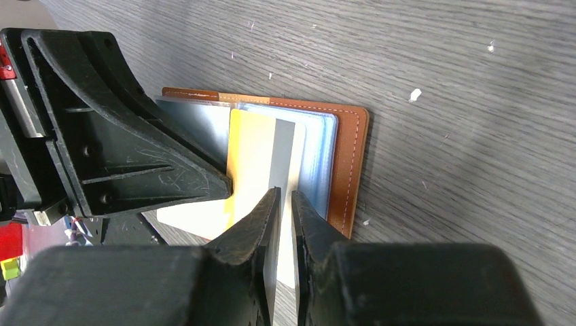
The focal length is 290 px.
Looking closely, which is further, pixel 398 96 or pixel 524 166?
pixel 398 96

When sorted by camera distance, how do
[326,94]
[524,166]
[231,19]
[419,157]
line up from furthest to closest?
[231,19], [326,94], [419,157], [524,166]

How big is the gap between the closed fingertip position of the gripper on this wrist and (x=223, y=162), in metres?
0.05

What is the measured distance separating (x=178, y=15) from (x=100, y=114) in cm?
10.7

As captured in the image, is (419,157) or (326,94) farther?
(326,94)

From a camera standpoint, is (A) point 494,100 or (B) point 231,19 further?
(B) point 231,19

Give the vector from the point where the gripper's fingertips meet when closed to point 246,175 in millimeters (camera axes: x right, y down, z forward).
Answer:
(-22, -10, 23)

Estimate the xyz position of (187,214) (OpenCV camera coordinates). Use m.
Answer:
(-0.074, 0.037, 0.211)

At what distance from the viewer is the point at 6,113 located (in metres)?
0.14

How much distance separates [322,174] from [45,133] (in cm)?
13.7

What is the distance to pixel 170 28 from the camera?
0.22 meters

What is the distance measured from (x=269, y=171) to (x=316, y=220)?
65 millimetres

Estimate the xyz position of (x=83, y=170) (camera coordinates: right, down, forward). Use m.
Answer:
(-0.112, 0.003, 0.158)

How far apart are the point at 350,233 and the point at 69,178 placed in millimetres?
150

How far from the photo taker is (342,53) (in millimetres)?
138

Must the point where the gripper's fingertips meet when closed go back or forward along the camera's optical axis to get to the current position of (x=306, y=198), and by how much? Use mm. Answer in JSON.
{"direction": "back", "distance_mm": 21}

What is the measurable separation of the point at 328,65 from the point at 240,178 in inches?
3.19

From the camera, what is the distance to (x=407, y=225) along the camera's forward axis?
12.9 centimetres

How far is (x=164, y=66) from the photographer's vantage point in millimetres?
231

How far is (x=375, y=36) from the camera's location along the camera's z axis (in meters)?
0.13

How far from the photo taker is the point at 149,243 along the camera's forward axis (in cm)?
28.1

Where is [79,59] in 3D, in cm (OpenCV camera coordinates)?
(-10.6, -5.3, 14.6)

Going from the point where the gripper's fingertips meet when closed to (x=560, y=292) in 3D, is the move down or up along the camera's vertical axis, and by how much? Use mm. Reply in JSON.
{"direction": "down", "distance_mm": 27}

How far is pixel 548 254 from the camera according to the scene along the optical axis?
101 mm

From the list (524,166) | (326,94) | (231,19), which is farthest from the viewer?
(231,19)

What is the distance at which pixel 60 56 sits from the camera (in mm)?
137

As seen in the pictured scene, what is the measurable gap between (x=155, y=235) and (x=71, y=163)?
14.1 cm
